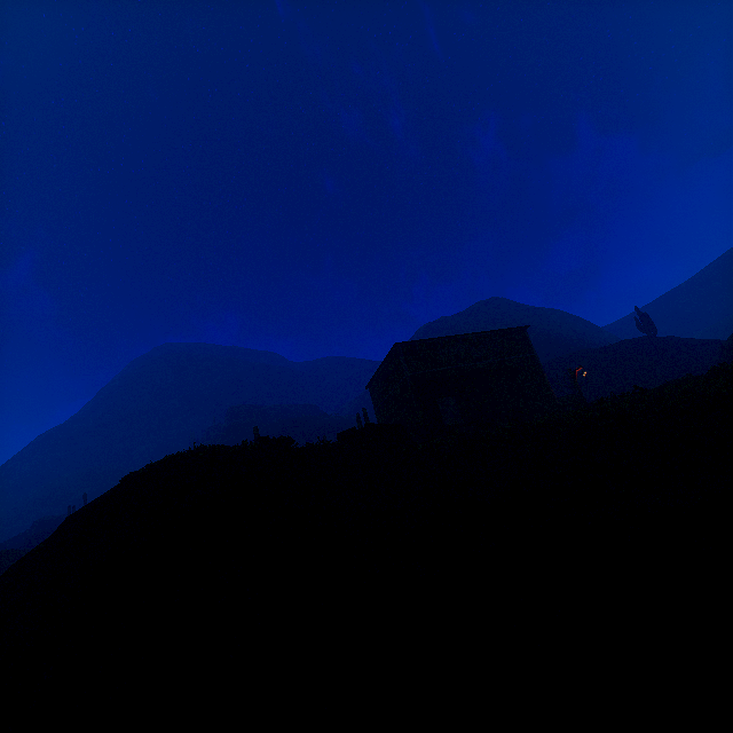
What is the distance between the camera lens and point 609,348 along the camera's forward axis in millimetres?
39219

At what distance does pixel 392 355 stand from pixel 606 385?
986 inches

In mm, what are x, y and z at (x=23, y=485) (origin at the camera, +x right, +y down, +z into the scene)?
(-66393, 22944, 70938)

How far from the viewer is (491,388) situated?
78.3 feet

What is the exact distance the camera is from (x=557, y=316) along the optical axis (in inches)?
2474

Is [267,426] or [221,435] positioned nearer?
[267,426]

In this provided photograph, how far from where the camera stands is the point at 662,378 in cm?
3422

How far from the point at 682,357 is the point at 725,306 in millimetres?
60450

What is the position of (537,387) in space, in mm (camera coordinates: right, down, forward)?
(11563, 1431, 24750)

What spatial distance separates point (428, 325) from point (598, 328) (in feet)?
100

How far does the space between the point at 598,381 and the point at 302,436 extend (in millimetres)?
35999

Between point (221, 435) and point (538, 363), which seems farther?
point (221, 435)

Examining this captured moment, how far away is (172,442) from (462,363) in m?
75.3

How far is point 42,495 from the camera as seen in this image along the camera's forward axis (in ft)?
193

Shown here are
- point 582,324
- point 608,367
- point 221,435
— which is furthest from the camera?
point 582,324

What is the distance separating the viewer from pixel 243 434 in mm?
54594

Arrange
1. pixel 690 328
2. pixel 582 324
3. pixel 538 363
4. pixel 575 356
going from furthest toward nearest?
pixel 690 328 → pixel 582 324 → pixel 575 356 → pixel 538 363

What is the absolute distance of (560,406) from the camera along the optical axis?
21.2 metres

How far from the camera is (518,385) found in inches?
877

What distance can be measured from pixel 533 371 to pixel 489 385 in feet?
12.3

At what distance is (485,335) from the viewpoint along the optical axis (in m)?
25.5

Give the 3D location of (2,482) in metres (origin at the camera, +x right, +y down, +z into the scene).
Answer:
(-71.81, 22.96, 72.38)

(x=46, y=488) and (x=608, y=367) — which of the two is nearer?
(x=608, y=367)
